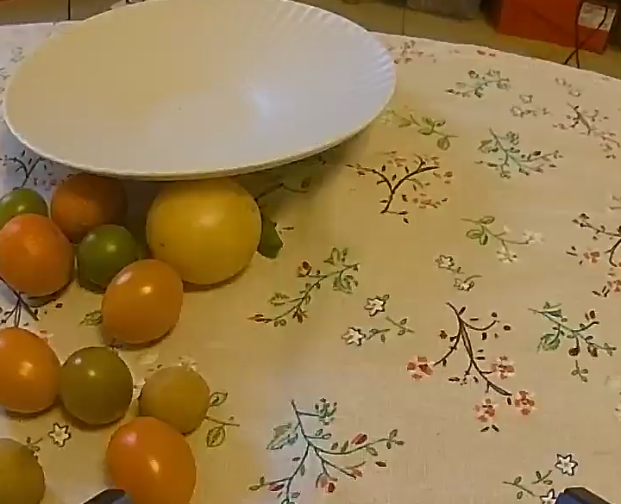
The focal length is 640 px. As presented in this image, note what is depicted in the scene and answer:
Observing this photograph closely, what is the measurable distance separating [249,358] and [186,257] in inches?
1.96

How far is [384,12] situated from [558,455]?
1.087 meters

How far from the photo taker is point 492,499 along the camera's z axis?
21.2 cm

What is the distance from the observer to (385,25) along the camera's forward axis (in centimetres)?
112.7

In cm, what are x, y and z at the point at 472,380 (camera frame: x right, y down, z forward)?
(6.5, 5.1, 24.8)

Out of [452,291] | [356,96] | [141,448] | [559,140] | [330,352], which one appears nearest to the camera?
[141,448]

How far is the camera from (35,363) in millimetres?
226

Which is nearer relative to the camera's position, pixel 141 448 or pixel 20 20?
pixel 141 448

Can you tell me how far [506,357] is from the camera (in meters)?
0.256

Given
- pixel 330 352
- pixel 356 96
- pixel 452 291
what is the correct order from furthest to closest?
pixel 356 96, pixel 452 291, pixel 330 352

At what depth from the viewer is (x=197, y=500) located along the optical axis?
21.5 centimetres

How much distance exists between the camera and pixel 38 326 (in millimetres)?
264

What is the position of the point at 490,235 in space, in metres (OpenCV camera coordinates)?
(0.088, -0.009, 0.308)

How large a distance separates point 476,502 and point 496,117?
0.248m

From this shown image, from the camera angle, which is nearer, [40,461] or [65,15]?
[40,461]

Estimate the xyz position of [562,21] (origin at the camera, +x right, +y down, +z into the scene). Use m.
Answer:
(0.466, -0.453, 1.098)

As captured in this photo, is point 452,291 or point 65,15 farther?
point 65,15

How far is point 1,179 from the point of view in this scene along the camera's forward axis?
0.328m

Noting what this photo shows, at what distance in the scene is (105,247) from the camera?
27.0cm

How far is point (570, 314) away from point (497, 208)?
0.237ft

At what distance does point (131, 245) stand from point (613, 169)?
0.274m

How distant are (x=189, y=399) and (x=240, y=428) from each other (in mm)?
25

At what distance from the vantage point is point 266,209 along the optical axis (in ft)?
1.044
